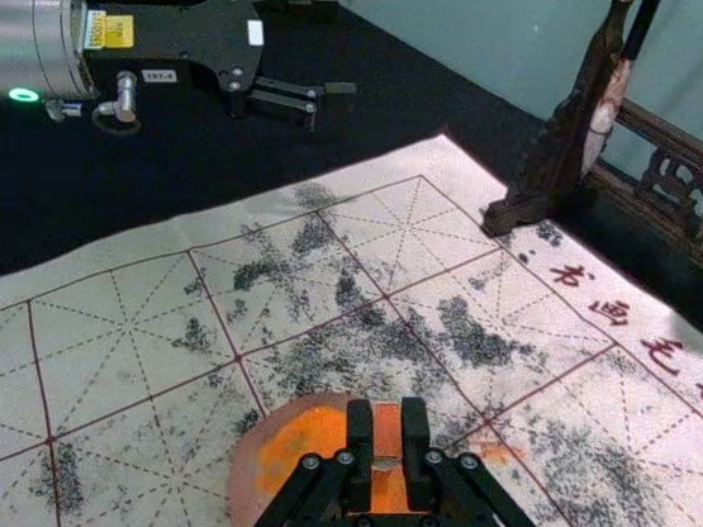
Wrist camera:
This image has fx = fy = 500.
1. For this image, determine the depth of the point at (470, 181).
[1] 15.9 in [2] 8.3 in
[1] 15.9 in
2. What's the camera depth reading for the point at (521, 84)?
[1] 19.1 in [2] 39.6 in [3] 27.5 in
[1] 19.1 in
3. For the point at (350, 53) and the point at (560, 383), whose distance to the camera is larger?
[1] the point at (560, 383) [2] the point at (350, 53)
[2] the point at (350, 53)
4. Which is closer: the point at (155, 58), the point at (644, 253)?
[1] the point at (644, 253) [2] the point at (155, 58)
[2] the point at (155, 58)
